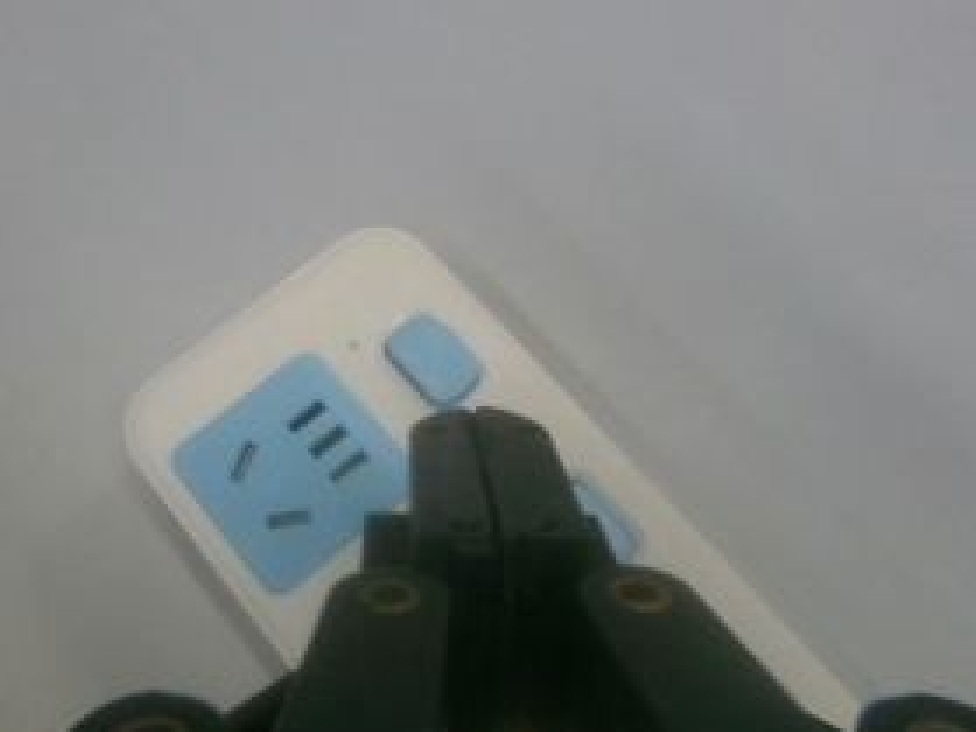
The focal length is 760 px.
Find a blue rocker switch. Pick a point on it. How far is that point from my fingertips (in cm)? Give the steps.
Where the fingertips would meet: pixel (464, 478), depth: about 11.2 cm
Blue rocker switch: pixel (435, 362), depth: about 14.4 cm
Forward = object depth - fingertip depth = 14.4 - 11.2 = 3.2 cm
Right of the fingertips: about -0.3 cm
Down from the fingertips: about -2.0 cm
Distance = sqrt(forward^2 + right^2 + down^2) = sqrt(3.2^2 + (-0.3)^2 + (-2.0)^2) = 3.8 cm
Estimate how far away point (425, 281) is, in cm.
15.1
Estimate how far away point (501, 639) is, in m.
0.082
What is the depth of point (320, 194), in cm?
18.7
